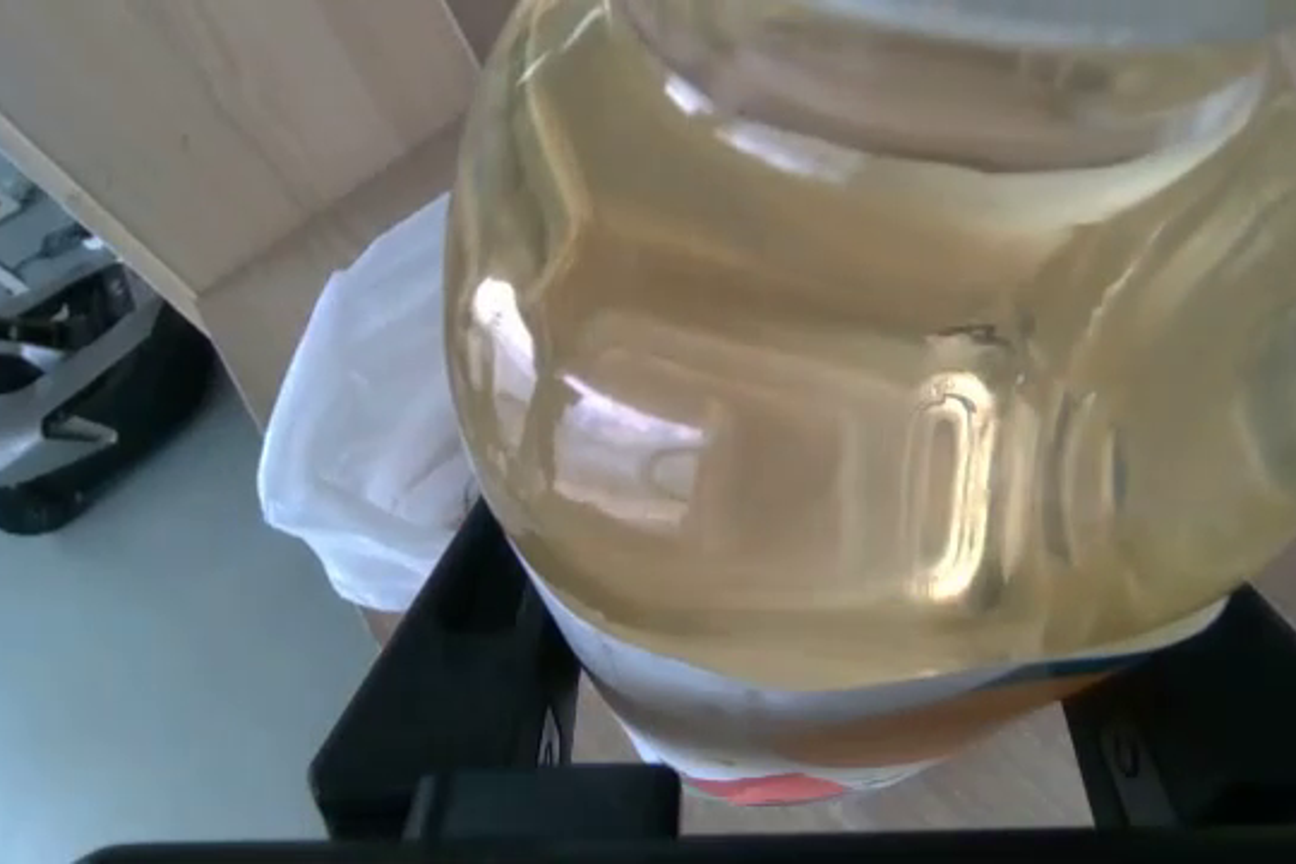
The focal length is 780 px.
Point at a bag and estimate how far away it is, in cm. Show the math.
Position in the image: (368, 481)
Edges: (345, 270), (379, 609)
Size in pixels = √((379 - 345)² + (609 - 270)²) = 341 px
Physical size ≈ 17.6 cm
Depth = focal length × physical size / size in pixels = 780 × 17.6 / 341 = 40.3 cm
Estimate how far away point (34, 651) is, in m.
1.457
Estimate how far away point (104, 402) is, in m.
1.622
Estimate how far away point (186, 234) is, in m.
0.672
